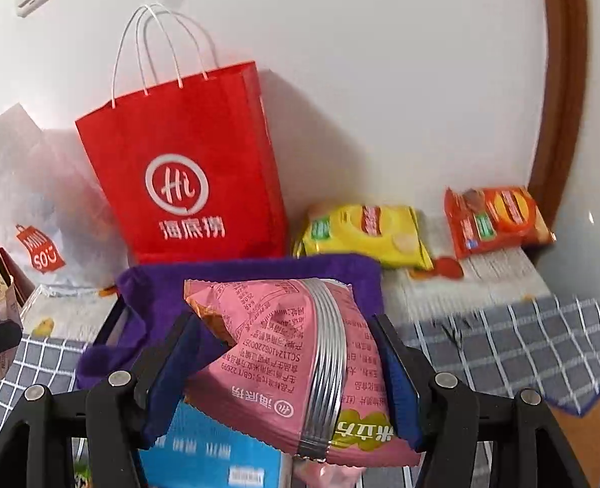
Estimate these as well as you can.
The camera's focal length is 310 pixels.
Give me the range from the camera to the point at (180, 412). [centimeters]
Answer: 21.9 cm.
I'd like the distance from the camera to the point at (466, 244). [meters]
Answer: 0.411 m.
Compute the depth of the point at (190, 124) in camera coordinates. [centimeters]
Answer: 30.1 cm.
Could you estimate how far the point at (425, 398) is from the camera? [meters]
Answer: 0.069 m.
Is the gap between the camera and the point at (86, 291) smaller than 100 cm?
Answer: Yes.
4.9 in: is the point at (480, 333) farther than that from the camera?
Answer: Yes.
